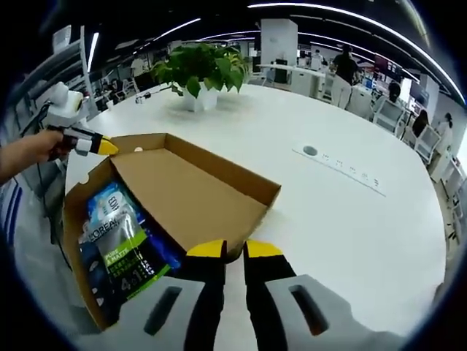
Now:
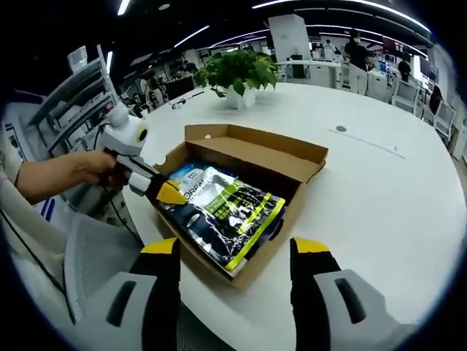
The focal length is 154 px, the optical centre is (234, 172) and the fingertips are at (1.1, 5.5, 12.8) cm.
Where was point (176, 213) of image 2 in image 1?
[84, 251]
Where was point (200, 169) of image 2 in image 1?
[121, 193]
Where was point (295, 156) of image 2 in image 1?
[237, 190]
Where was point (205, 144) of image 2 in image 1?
[129, 163]
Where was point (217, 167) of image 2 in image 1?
[132, 200]
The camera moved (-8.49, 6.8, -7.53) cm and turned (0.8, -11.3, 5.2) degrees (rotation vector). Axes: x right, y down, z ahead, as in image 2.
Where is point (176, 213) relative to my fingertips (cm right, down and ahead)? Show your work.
Match in image 1: (84, 251)
Lens distortion: too large to triangulate
Depth by eye ~ 22.3 cm
Right of the camera ~ -9.1 cm
Down from the camera ~ 6.4 cm
Offset = (right, down, depth) - fingertips = (-9.1, 6.4, 22.3) - (1.1, 5.5, 12.8) = (-10.2, 0.9, 9.5) cm
Between the fingers? no
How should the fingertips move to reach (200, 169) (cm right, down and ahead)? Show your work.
Match in image 1: (121, 193)
Lens distortion: too large to triangulate
Depth by eye ~ 34.5 cm
Right of the camera ~ -7.7 cm
Down from the camera ~ -0.8 cm
Offset = (right, down, depth) - fingertips = (-7.7, -0.8, 34.5) - (1.1, 5.5, 12.8) = (-8.8, -6.3, 21.7) cm
Between the fingers? no
